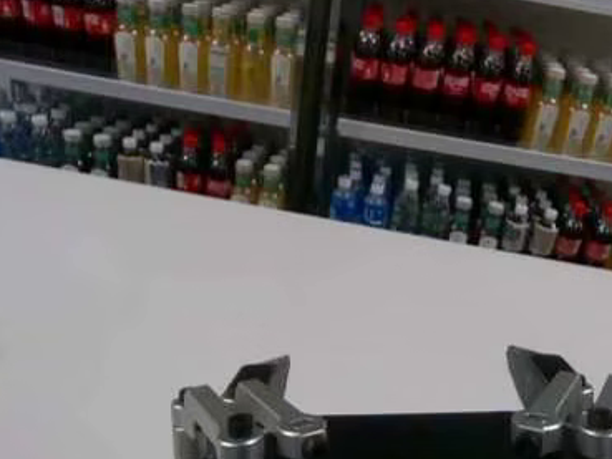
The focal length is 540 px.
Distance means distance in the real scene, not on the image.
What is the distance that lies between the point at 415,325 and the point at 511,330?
0.087 metres

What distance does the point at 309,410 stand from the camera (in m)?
0.357

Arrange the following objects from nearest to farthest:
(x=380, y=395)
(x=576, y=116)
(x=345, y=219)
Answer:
(x=380, y=395), (x=576, y=116), (x=345, y=219)

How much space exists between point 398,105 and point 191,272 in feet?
2.993

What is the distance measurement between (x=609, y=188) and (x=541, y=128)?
339 millimetres

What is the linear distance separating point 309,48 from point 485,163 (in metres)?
0.641

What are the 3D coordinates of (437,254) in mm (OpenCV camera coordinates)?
(138, 26, 558)

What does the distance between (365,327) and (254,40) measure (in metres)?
1.012

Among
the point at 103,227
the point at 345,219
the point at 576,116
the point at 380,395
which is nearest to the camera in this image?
the point at 380,395

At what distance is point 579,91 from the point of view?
1.160 metres

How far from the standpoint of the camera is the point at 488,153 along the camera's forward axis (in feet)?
4.009

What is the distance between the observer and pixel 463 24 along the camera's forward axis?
125.7cm

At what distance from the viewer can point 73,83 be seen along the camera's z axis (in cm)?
135.2

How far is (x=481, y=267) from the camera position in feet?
1.780

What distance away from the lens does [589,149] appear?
1.200 metres

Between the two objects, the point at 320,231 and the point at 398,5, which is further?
the point at 398,5

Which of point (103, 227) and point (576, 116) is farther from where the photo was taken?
point (576, 116)

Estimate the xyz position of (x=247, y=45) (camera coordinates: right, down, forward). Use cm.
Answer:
(-12.8, -42.5, 130.0)

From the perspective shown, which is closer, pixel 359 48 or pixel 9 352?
pixel 9 352

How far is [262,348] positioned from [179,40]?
1.085 m

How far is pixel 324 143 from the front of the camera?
4.118ft

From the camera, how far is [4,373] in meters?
0.369

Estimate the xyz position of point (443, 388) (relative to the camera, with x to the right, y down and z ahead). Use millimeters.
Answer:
(100, 115, 381)
